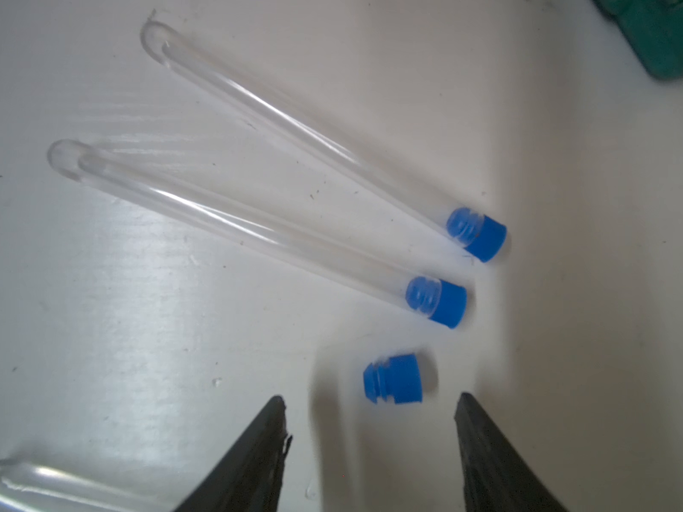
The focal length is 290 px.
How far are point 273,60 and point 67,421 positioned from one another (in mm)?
153

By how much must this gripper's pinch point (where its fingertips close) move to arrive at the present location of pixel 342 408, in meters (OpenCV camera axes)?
(-0.008, 0.009, 0.023)

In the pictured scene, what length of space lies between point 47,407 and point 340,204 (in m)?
0.128

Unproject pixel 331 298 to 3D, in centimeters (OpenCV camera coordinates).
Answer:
(-0.4, 1.6, 12.1)

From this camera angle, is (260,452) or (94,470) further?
(94,470)

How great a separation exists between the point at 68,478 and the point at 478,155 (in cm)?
19.9

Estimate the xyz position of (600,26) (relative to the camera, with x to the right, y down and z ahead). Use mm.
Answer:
(135, -112, 136)

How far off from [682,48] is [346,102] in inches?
6.13

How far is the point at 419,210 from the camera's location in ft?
0.407

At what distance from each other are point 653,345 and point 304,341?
0.164 metres

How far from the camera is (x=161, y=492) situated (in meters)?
0.114

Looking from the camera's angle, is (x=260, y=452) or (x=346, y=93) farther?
(x=346, y=93)

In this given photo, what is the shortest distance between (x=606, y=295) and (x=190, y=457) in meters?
0.190

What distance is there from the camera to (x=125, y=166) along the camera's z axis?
0.398 feet

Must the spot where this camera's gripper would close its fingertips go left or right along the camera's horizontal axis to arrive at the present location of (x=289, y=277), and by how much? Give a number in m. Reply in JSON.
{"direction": "left", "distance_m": 0.030}

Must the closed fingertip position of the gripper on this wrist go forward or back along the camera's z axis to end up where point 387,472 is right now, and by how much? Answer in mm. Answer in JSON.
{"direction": "forward", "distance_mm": 23}

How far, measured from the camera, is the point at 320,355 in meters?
0.120

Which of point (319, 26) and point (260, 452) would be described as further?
point (319, 26)

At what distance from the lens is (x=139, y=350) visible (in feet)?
0.383

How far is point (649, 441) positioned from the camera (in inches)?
4.81

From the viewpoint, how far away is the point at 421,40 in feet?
0.429

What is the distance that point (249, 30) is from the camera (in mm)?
127

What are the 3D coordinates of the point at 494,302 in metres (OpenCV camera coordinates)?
(0.069, 0.019, 0.123)

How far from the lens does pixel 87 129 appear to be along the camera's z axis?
0.122 meters

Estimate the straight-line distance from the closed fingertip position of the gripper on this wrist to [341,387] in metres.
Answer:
0.025
